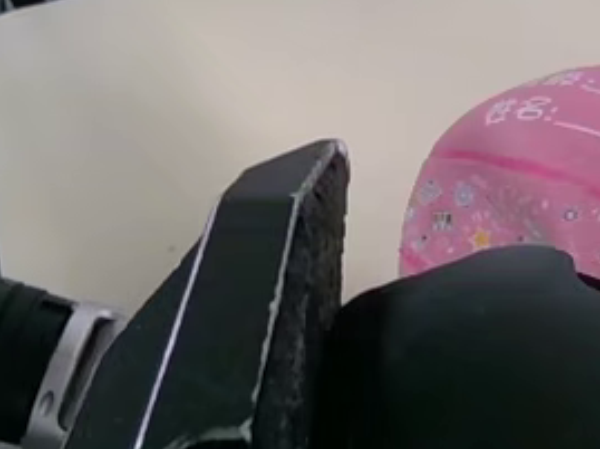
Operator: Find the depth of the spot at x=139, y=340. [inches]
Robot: 2.7 inches.
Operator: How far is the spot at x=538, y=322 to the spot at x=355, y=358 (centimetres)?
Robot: 1.7 centimetres.
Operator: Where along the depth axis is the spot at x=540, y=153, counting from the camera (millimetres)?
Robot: 318 millimetres.
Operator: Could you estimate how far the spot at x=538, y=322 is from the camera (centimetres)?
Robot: 7.7 centimetres.
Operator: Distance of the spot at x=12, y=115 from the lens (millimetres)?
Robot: 706 millimetres.
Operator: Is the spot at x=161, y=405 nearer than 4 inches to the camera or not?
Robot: Yes.
